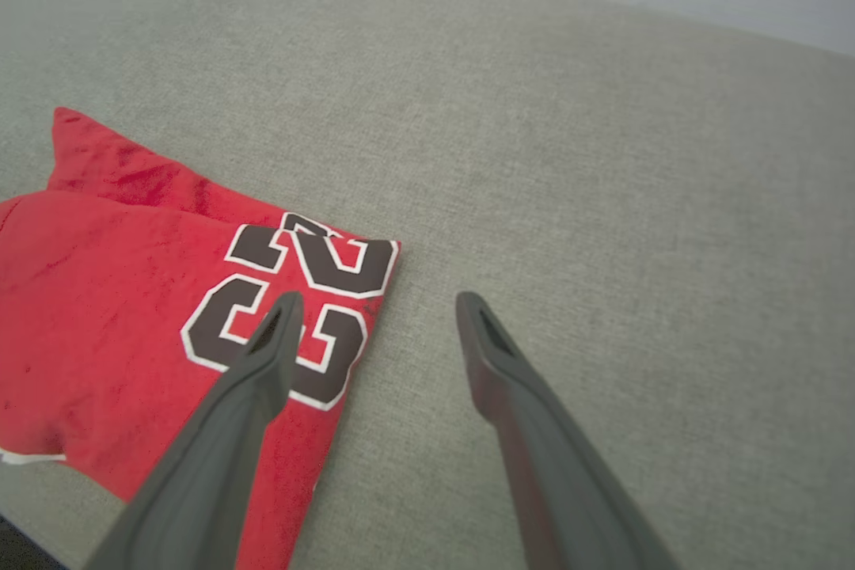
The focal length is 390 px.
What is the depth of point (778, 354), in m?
0.168
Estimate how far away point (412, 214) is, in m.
0.212
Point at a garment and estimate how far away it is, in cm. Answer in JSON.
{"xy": [123, 270], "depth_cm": 18.7}
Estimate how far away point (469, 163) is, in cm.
22.5
